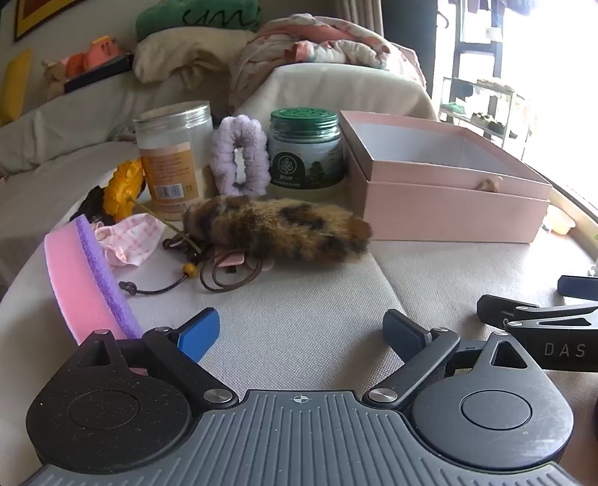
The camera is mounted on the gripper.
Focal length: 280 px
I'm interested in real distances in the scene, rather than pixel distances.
The vector from the spot at pixel <301, 39> to the spot at pixel <304, 304> has a length of 63 cm.
The real-world distance between the spot at pixel <345, 368> and the spot at pixel <415, 264> is approximately 10 cm.
Ranking the spot at pixel <212, 64> and the spot at pixel <372, 221> by depth, the farther comes out as the spot at pixel <212, 64>.
Between the spot at pixel <437, 202> and the spot at pixel <304, 304>, the one that lies farther from the camera is the spot at pixel <437, 202>.
Comparing how far the spot at pixel <415, 264> and the spot at pixel <301, 39> are from the camera, the farther is the spot at pixel <301, 39>.
From the lens, the spot at pixel <345, 368> is about 13 cm away.
